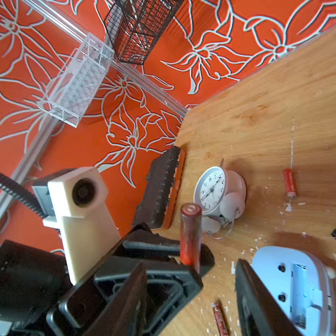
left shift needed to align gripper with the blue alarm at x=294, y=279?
no
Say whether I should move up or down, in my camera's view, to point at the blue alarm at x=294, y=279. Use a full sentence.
Going by the hand-eye camera, the hand must shift toward the blue alarm at x=294, y=279 down.
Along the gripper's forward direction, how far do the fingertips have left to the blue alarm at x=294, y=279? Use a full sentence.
The gripper's remaining advance to be level with the blue alarm at x=294, y=279 is 8.2 cm.
